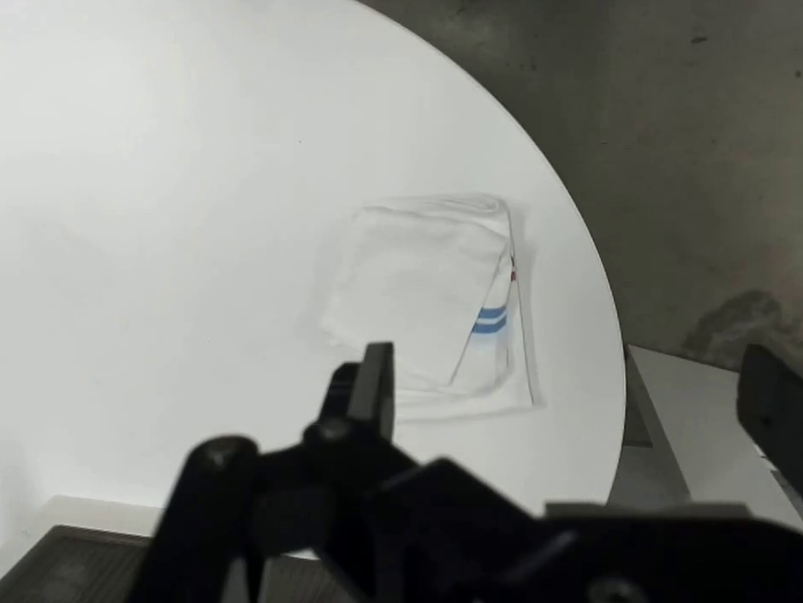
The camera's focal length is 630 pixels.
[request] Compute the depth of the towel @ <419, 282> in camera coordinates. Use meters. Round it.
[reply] Approx. 0.63 meters.
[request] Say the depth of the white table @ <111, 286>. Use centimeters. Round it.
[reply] Approx. 69 centimeters.
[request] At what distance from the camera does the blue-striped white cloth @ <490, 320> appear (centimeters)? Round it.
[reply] Approx. 63 centimeters.
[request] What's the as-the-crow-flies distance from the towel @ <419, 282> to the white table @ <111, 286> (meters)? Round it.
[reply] Approx. 0.34 meters.
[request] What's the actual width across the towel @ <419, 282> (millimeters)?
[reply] Approx. 215 millimeters.
